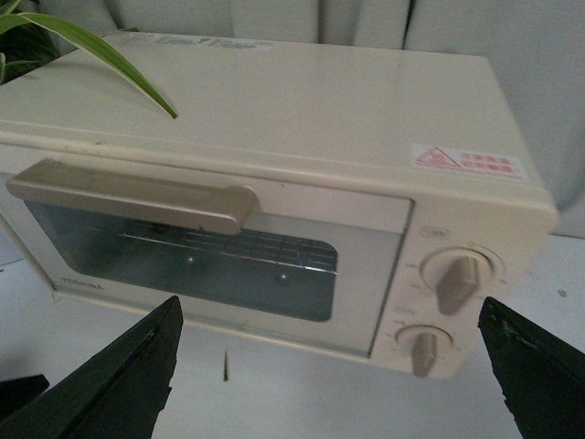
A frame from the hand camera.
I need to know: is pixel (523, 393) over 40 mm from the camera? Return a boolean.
true
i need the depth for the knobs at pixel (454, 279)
About 189 mm from the camera.
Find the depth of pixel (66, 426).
Pixel (66, 426) sits about 57 mm away.
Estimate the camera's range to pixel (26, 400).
Maybe 221 mm.
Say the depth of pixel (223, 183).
Its depth is about 194 mm.
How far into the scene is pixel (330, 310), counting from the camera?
Roughly 261 mm.
